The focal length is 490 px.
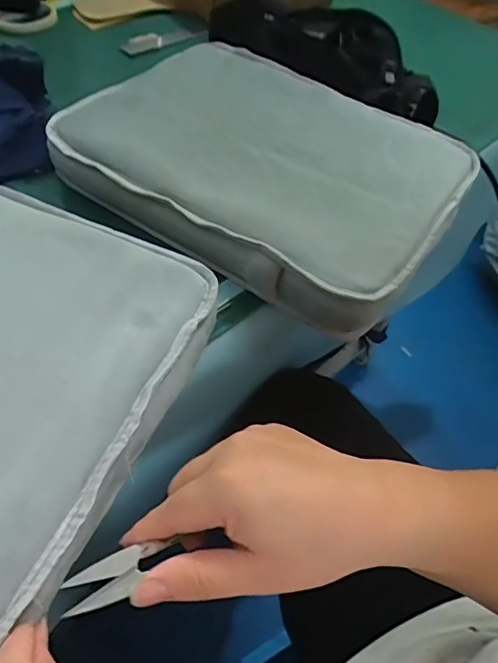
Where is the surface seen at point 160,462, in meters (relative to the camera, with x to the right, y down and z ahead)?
(-0.084, 0.124, 0.459)

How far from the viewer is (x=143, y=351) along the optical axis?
316 millimetres

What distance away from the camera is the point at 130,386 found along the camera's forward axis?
0.303 metres

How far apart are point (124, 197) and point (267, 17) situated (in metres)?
0.318

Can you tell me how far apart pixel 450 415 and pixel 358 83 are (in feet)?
3.066

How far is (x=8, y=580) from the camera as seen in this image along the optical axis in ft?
0.787

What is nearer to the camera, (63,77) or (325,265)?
(325,265)

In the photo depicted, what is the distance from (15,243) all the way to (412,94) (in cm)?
47.1

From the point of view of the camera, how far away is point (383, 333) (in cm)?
120.0

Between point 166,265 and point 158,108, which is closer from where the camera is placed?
point 166,265

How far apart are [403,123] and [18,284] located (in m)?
0.397

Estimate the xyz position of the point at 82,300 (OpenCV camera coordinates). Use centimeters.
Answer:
(-11.5, -2.1, 33.5)

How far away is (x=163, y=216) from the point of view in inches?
16.49

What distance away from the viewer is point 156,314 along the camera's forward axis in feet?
1.101

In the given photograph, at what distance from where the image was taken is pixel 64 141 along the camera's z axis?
450 mm

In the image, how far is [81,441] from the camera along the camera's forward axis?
11.06 inches

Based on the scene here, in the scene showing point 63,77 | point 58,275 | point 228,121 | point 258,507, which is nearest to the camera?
point 258,507

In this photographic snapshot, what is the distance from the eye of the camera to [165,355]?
0.315 m

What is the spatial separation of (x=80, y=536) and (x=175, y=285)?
174 mm

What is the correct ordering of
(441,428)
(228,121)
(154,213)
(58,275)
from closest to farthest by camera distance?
(58,275) → (154,213) → (228,121) → (441,428)

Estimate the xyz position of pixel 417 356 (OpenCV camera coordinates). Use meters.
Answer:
(0.439, 0.066, 1.263)

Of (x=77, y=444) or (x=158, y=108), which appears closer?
(x=77, y=444)

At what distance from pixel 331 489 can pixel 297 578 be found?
0.141ft
